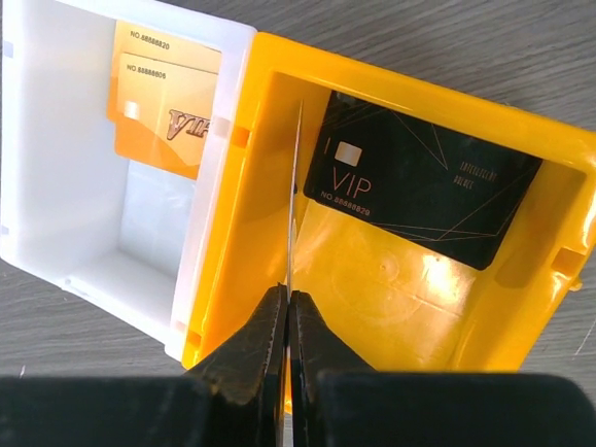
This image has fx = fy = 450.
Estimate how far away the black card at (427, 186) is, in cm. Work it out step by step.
Real size ~ 9.0 cm
Edge pixels: (316, 150), (513, 215)
Size in the image = sqrt((513 - 316)**2 + (215 - 150)**2) = 207 px
Distance from the camera = focal length * real size / size in the image = 450 * 9.0 / 207 = 19.6 cm
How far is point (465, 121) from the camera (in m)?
0.13
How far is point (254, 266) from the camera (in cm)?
20.4
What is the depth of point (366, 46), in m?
0.21
